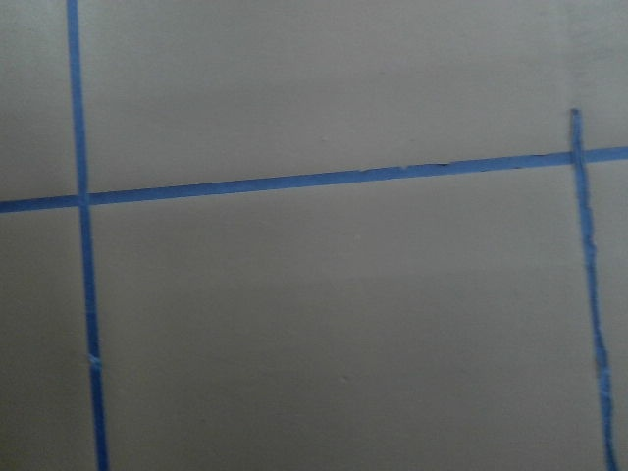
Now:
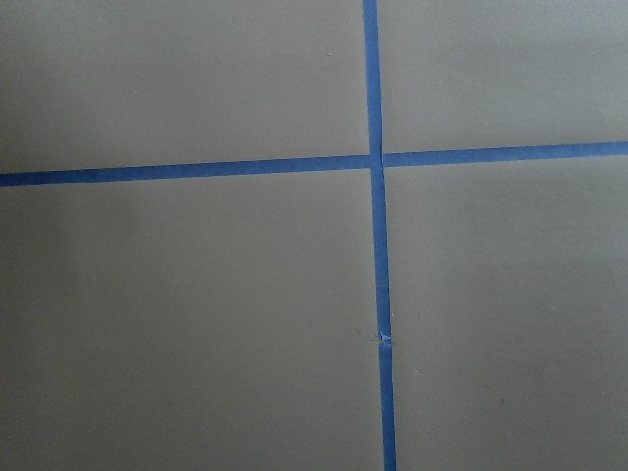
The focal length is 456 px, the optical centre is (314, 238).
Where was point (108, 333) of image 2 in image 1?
out of view
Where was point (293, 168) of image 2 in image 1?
[15, 209]
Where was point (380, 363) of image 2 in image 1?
[90, 384]
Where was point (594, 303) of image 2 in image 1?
[282, 325]
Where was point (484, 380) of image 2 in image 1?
[183, 399]
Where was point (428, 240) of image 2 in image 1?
[129, 270]
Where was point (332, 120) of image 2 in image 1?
[46, 167]
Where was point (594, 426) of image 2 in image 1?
[290, 446]
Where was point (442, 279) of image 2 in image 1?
[142, 305]
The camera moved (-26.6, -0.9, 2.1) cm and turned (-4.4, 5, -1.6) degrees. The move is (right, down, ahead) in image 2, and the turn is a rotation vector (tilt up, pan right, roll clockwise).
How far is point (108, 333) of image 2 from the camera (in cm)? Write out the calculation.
In image 1: out of view, so can't triangulate
Depth by eye ≈ 33.8 cm
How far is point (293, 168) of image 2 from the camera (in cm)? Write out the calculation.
In image 1: (15, 209)
Lens distortion: small
Corrected for the turn = (15, 209) rotated by (4.4, -5, 1.6) degrees = (-47, 161)
Parallax in x = -47 − 293 = -340 px
Pixels from centre = -47 − 314 = -361 px
Depth = (focal length × move right − pixels from centre × move ahead) ÷ parallax = (456 × (-26.6) − (-361) × 2.1) ÷ (-340) = (-12129.6 − (-758.1)) ÷ (-340) = -11371.5 ÷ (-340) = 33.4 cm
